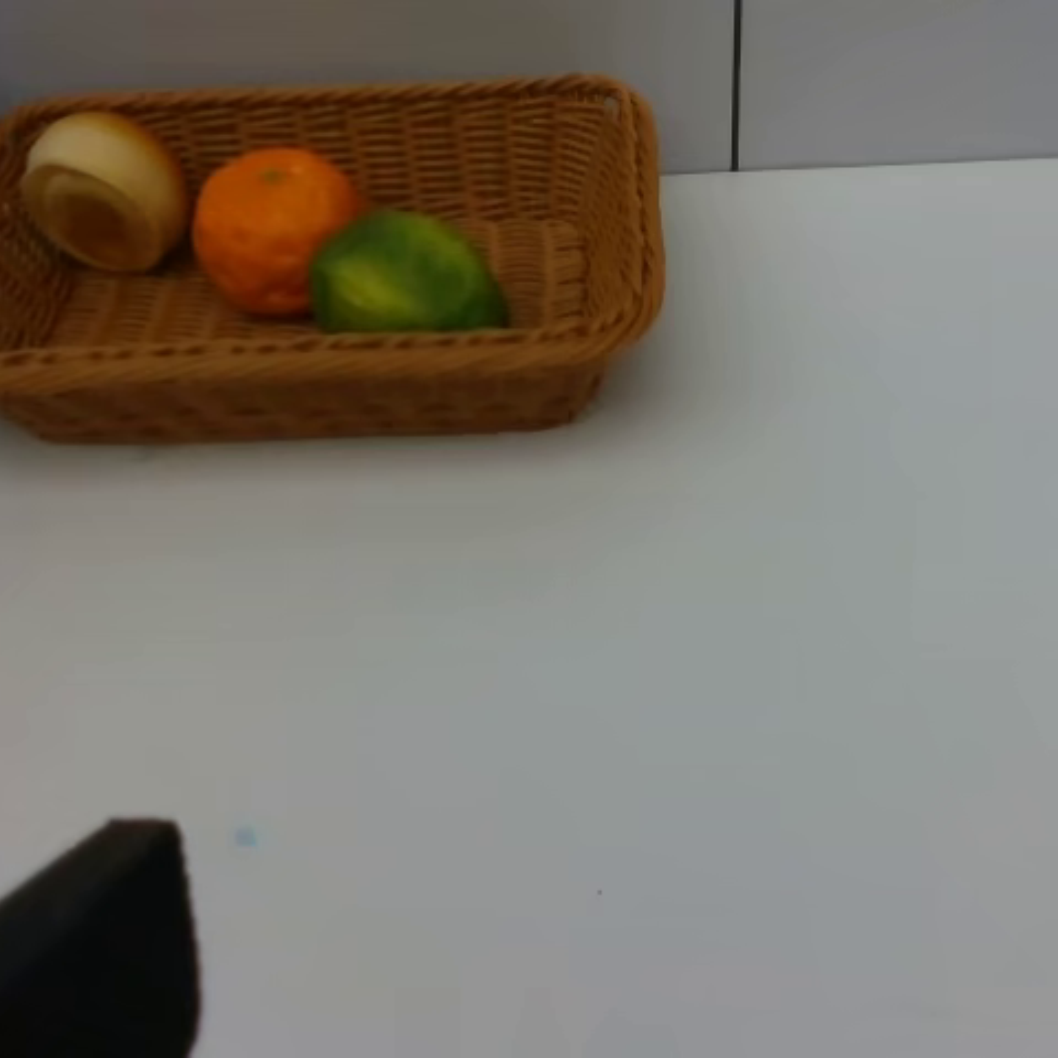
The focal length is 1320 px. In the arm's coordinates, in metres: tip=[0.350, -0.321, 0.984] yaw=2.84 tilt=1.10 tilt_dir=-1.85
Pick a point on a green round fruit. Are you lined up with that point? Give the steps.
Green round fruit: at (402, 270)
Spot straight below the gripper: below the image
Offset right in the image ~ -0.101 m
Offset up in the image ~ 0.353 m
Image right, in the arm's axes = (cos(yaw), sin(yaw)) = (cos(2.84), sin(2.84)) = (-0.955, 0.297)
Image up, in the arm's axes = (-sin(yaw), cos(yaw)) = (-0.297, -0.955)
Move = offset right * image right + offset up * image up = -0.101 * (-0.955, 0.297) + 0.353 * (-0.297, -0.955) = (-0.008, -0.367) m
New position = tip + move = (0.350, -0.321) + (-0.008, -0.367) = (0.342, -0.688) m
Distance to move = sqrt((-0.008)**2 + (-0.367)**2) = 0.367 m
Lined up (within 0.02 m)? 0.367 >= 0.02, so no
